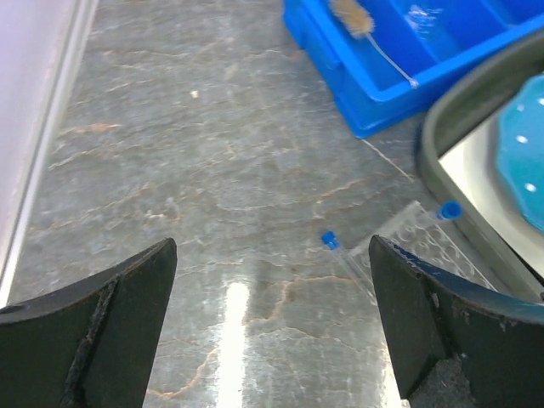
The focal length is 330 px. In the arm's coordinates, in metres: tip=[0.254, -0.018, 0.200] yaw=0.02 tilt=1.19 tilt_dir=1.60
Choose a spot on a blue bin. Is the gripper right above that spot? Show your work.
Blue bin: pixel (461, 31)
Where the gripper would land: (279, 283)
Gap right in the image ≈ 0.211 m
Gap up in the image ≈ 0.274 m
Image right, in the arm's axes = (cos(yaw), sin(yaw)) = (cos(0.02), sin(0.02)) = (1.000, 0.020)
Image up, in the arm's axes = (-sin(yaw), cos(yaw)) = (-0.020, 1.000)
Move = gap right · image right + gap up · image up = 0.211 · (1.000, 0.020) + 0.274 · (-0.020, 1.000) = (0.206, 0.278) m
New position = tip + move = (0.254, -0.018) + (0.206, 0.278) = (0.460, 0.260) m
Distance to move = √(0.206² + 0.278²) = 0.346 m
Lined up (within 0.02 m)? 0.346 ≥ 0.02, so no
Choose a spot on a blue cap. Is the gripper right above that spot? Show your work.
Blue cap: pixel (329, 238)
Where the gripper would land: (279, 283)
Gap right in the image ≈ 0.050 m
Gap up in the image ≈ 0.042 m
Image right, in the arm's axes = (cos(yaw), sin(yaw)) = (cos(0.02), sin(0.02)) = (1.000, 0.020)
Image up, in the arm's axes = (-sin(yaw), cos(yaw)) = (-0.020, 1.000)
Move = gap right · image right + gap up · image up = 0.050 · (1.000, 0.020) + 0.042 · (-0.020, 1.000) = (0.049, 0.043) m
New position = tip + move = (0.254, -0.018) + (0.049, 0.043) = (0.303, 0.025) m
Distance to move = √(0.049² + 0.043²) = 0.065 m
Lined up (within 0.02 m)? 0.065 ≥ 0.02, so no
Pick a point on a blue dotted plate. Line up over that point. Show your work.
Blue dotted plate: pixel (520, 152)
Where the gripper would land: (279, 283)
Gap right in the image ≈ 0.227 m
Gap up in the image ≈ 0.112 m
Image right, in the arm's axes = (cos(yaw), sin(yaw)) = (cos(0.02), sin(0.02)) = (1.000, 0.020)
Image up, in the arm's axes = (-sin(yaw), cos(yaw)) = (-0.020, 1.000)
Move = gap right · image right + gap up · image up = 0.227 · (1.000, 0.020) + 0.112 · (-0.020, 1.000) = (0.225, 0.117) m
New position = tip + move = (0.254, -0.018) + (0.225, 0.117) = (0.479, 0.099) m
Distance to move = √(0.225² + 0.117²) = 0.254 m
Already lined up (within 0.02 m)? 0.254 ≥ 0.02, so no
